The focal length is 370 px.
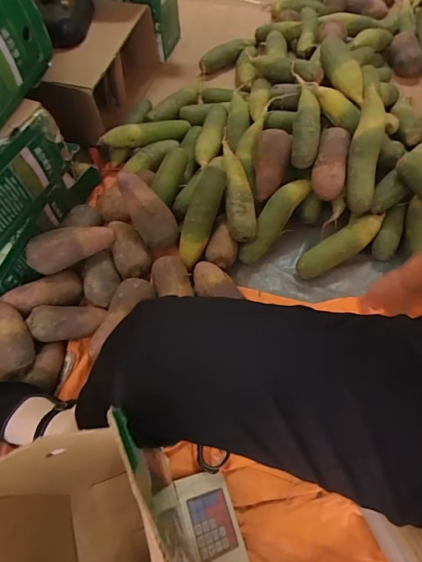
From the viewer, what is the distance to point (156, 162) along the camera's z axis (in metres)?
0.89

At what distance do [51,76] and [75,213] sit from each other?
0.30 m

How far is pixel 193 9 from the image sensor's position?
4.104ft

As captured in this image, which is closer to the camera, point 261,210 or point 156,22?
point 261,210

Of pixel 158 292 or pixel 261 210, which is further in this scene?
pixel 261 210

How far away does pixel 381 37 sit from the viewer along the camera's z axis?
3.429 feet

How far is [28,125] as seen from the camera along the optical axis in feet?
2.00

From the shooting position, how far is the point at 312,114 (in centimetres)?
74.3

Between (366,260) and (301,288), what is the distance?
149mm

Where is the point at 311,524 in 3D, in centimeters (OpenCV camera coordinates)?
(15.1, 36.8, 56.5)

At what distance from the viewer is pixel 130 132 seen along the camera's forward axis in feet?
2.93

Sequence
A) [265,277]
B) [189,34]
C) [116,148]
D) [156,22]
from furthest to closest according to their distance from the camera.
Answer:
1. [189,34]
2. [156,22]
3. [116,148]
4. [265,277]

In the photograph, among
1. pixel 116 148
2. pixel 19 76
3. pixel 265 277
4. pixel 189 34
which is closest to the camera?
pixel 19 76

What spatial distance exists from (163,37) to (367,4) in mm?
653

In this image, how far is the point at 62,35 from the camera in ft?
2.90

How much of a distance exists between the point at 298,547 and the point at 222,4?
4.944 feet

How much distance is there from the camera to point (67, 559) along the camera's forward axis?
1.433 ft

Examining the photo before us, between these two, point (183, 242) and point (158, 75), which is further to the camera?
point (158, 75)

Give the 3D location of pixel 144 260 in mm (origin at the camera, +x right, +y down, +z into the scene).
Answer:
(-132, -41, 748)

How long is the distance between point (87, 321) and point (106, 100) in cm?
65.4

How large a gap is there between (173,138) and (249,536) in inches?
33.35

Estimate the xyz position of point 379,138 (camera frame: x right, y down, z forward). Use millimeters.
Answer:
(320, -271, 710)

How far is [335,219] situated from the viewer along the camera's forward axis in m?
0.77
